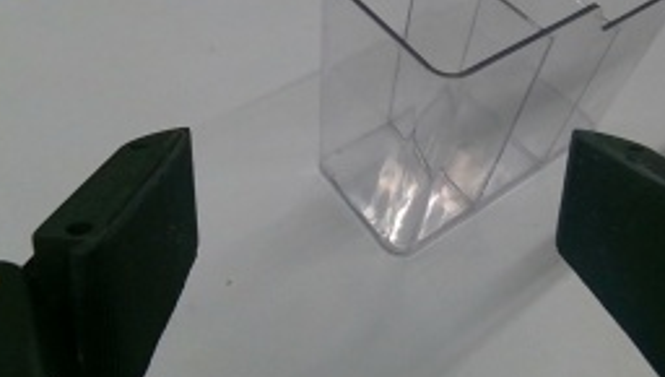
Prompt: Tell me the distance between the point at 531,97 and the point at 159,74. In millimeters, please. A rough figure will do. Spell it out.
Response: One hundred eighty-four millimetres

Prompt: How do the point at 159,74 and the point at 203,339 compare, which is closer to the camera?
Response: The point at 203,339

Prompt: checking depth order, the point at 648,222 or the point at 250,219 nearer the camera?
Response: The point at 648,222

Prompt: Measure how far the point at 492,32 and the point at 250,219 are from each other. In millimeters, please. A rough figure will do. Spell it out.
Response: One hundred twenty-one millimetres

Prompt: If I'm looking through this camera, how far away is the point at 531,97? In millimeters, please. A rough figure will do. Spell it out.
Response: One hundred eighty-four millimetres

